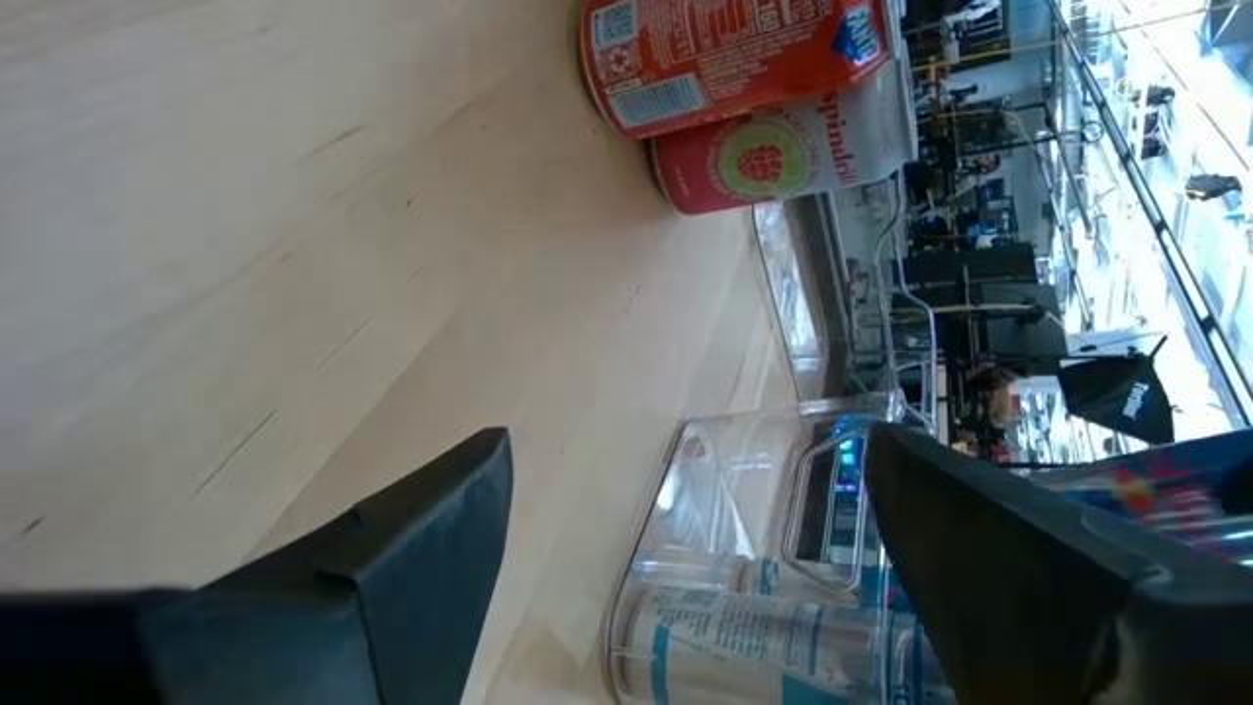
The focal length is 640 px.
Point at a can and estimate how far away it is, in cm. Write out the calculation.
Pixel: (694, 61)
Edges: (584, 69), (874, 69)
Size in the image = 874 - 584 = 290 px
Real size: about 11.6 cm
Depth = focal length * real size / size in the image = 640 * 11.6 / 290 = 25.6 cm
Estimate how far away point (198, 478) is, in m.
0.127
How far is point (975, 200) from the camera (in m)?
4.083
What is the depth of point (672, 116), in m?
0.274
